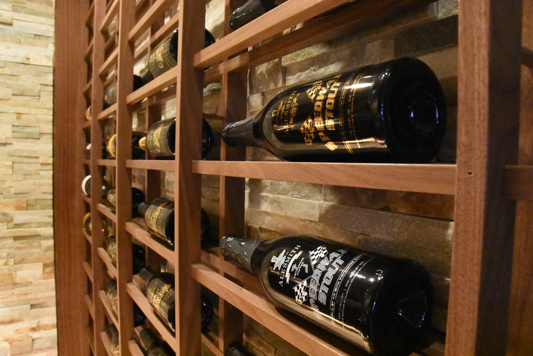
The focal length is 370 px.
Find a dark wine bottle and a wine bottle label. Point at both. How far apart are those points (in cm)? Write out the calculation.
Dark wine bottle: pixel (352, 116), depth ≈ 38.0 cm
Wine bottle label: pixel (325, 284), depth ≈ 41.7 cm
Gap across the image ≈ 18.3 cm
Depth gap = 41.7 - 38.0 = 3.7 cm
Distance = √(gap across the image² + depth gap²) = √(18.3² + 3.7²) = 18.7 cm
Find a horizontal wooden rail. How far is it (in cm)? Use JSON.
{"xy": [343, 173], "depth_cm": 37.6}
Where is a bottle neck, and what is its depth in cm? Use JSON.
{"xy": [239, 249], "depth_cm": 61.0}
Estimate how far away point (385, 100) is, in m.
0.359
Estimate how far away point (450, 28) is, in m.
0.428
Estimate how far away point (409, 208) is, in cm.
46.7
